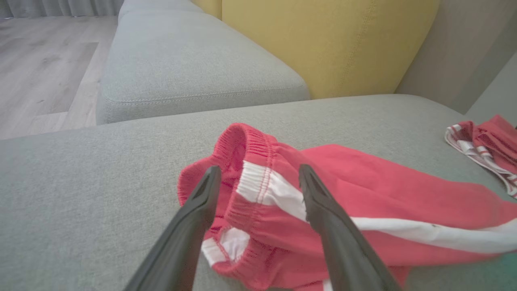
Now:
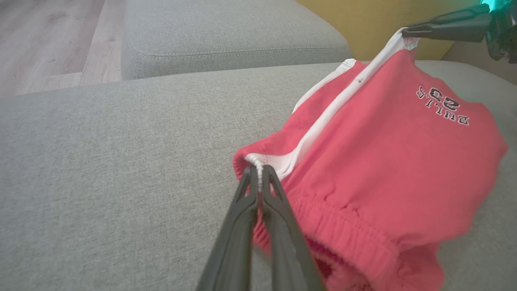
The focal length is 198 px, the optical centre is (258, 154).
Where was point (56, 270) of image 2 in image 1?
out of view
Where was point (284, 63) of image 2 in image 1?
[244, 103]
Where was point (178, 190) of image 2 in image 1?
[100, 226]
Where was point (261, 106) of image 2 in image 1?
[196, 148]
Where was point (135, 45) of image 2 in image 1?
[107, 92]
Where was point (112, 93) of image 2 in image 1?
[69, 141]
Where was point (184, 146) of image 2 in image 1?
[116, 187]
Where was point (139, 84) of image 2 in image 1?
[96, 131]
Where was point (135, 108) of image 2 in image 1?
[84, 154]
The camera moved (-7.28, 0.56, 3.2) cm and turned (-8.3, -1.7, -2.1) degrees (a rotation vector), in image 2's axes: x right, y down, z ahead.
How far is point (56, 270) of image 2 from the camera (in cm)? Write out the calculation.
Match in image 1: out of view, so can't triangulate
Estimated depth ≈ 10.2 cm
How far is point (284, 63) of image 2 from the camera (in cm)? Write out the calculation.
Match in image 1: (244, 103)
Lens distortion: small
Without the rotation = (244, 103) rotated by (8.3, 1.7, 2.1) degrees = (252, 71)
Shift in x = 252 − 284 = -32 px
Pixels from centre = 252 − 258 = -6 px
Depth = (focal length × move right − pixels from centre × move ahead) ÷ shift = (198 × (-7.28) − (-6) × 3.2) ÷ (-32) = (-1441.44 − (-19.2)) ÷ (-32) = -1422.24 ÷ (-32) = 44.4 cm
